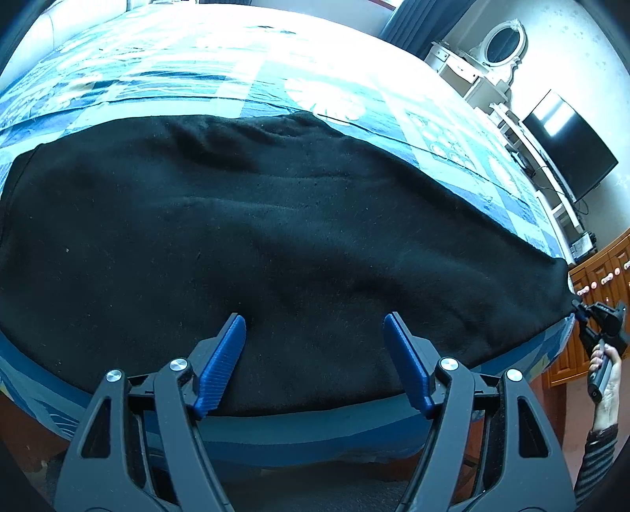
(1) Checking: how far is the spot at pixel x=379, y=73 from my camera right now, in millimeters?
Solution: About 469 millimeters
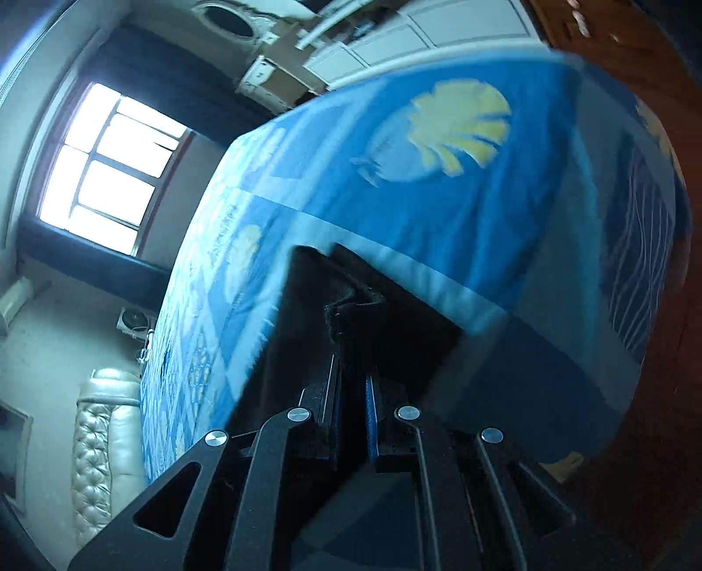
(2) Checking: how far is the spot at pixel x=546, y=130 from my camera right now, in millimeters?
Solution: About 111 millimeters
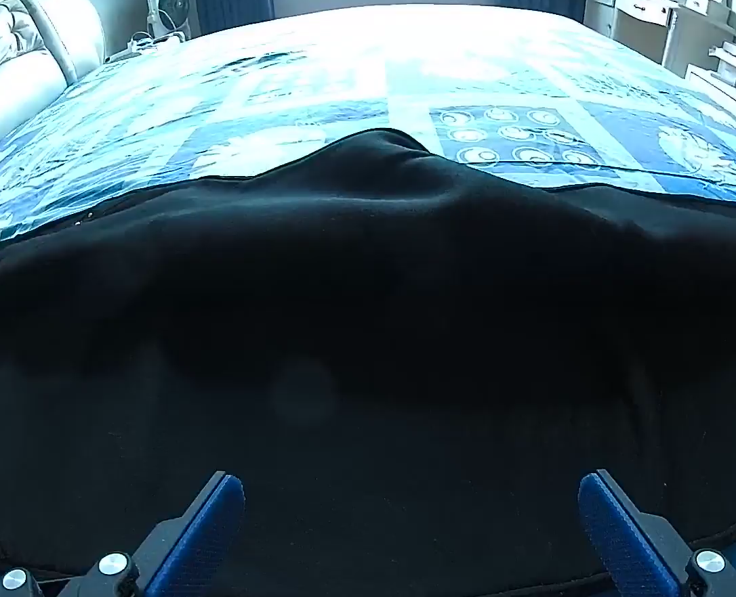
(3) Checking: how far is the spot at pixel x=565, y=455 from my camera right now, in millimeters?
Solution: About 129 millimeters
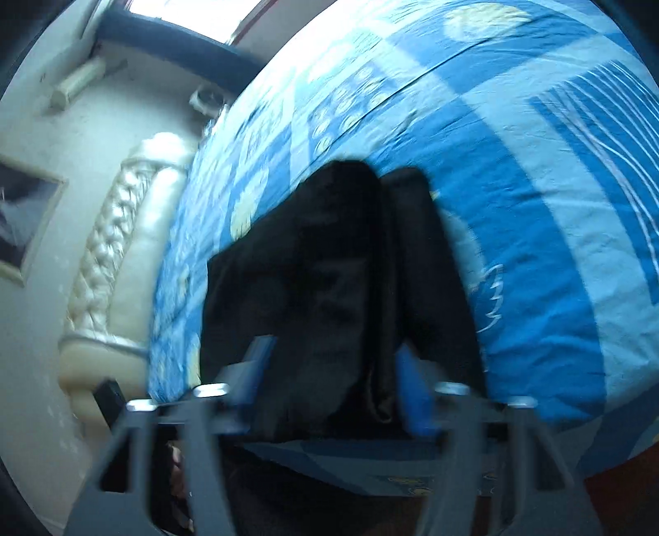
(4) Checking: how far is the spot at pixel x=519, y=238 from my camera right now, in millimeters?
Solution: About 111 millimeters
